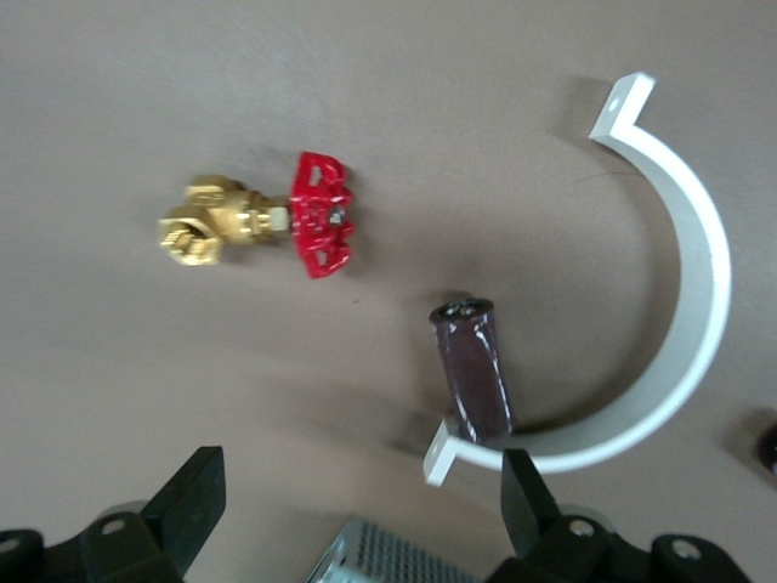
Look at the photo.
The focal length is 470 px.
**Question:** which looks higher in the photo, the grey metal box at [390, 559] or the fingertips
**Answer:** The fingertips are higher in the photo.

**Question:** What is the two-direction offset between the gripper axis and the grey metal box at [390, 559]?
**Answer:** To center the grey metal box at [390, 559] on the tool axis, the gripper moves 9 mm to the right and 83 mm down.

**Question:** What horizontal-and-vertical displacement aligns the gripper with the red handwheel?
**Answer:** Slide 17 mm to the left and 91 mm up.

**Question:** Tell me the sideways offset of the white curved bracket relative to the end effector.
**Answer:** Close to 148 mm to the right.

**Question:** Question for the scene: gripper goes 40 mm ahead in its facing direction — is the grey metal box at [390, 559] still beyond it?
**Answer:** yes

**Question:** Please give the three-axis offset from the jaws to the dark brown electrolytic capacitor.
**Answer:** Looks like 47 mm to the right, 24 mm up and 51 mm forward.

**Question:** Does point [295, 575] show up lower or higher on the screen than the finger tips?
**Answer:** Point [295, 575] is lower in the picture.

